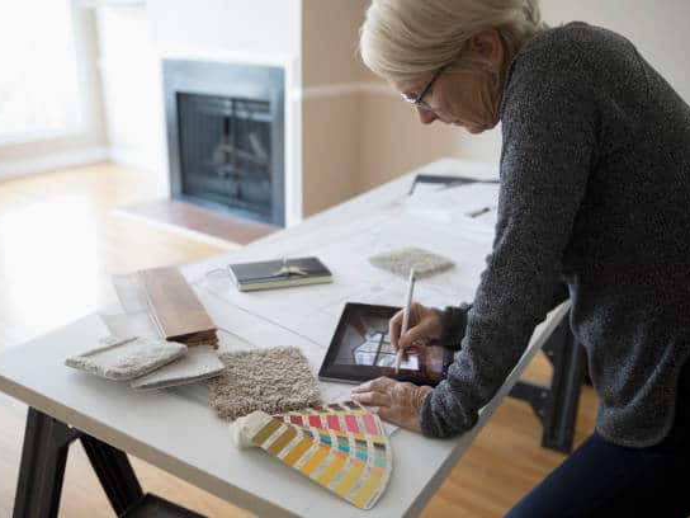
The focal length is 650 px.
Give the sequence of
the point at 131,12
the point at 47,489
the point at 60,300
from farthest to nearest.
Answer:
1. the point at 131,12
2. the point at 60,300
3. the point at 47,489

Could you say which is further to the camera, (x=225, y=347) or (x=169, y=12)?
(x=169, y=12)

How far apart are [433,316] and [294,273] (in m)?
0.33

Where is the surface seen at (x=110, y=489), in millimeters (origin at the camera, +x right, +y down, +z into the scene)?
(-450, 442, 1239)

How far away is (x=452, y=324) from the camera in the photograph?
1.06 metres

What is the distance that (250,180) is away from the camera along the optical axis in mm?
3931

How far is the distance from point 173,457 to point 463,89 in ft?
1.96

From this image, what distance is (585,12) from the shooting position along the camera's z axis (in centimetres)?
309

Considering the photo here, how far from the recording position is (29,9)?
15.6 ft

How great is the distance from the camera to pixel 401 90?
90 centimetres

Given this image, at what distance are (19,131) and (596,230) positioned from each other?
499 cm

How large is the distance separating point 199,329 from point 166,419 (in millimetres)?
183

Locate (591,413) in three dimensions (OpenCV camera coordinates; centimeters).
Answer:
(79, 49, 210)

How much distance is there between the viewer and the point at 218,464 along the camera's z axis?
769 mm

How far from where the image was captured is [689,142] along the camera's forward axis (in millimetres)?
774

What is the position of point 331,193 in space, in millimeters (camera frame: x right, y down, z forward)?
(-79, -386, 3841)

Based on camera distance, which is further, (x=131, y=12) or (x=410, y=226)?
(x=131, y=12)

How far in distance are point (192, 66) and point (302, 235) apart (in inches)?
103

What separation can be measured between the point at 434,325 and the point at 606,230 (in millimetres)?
341

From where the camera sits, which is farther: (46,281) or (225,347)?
(46,281)

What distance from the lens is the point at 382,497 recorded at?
732 millimetres

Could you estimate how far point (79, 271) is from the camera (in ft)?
10.2

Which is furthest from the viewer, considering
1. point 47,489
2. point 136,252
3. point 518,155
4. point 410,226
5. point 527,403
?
point 136,252
